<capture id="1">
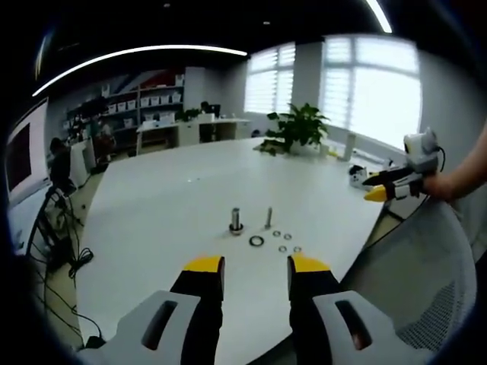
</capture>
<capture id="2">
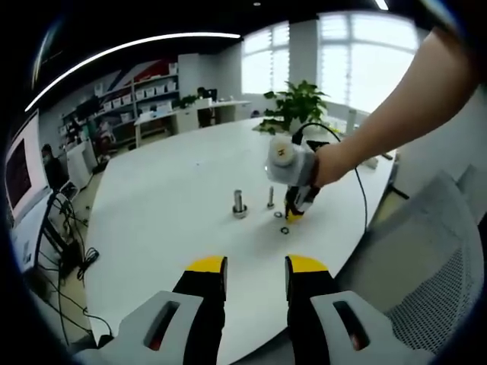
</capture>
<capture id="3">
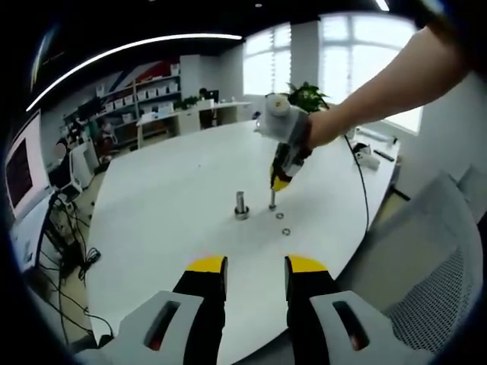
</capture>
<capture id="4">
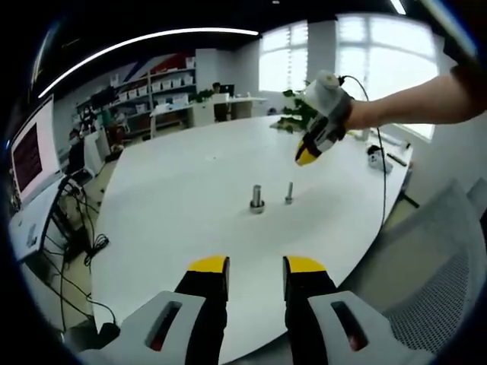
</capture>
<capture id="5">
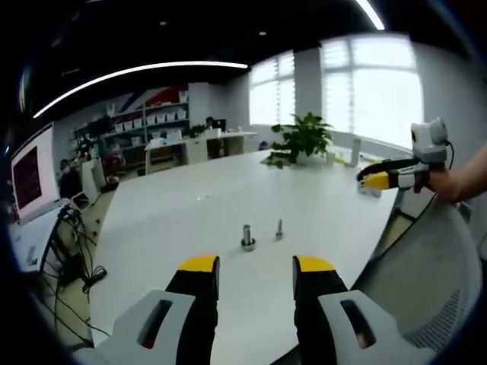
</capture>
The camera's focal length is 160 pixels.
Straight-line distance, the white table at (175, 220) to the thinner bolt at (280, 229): 1.1ft.
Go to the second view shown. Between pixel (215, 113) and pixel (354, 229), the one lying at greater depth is pixel (215, 113).
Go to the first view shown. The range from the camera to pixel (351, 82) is 5.8ft.
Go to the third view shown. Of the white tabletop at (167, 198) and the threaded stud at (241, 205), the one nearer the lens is the threaded stud.
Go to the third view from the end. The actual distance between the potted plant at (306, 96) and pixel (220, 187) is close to 2.8ft.
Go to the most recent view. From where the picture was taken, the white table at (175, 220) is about 1.6ft away.
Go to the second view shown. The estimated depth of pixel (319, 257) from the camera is 0.9ft.
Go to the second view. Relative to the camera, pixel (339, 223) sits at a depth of 1.1ft.
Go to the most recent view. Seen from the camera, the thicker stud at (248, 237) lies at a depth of 1.2ft.
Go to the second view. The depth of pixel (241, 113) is 10.2ft.
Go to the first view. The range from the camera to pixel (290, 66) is 8.8ft.
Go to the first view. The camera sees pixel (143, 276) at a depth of 0.8ft.
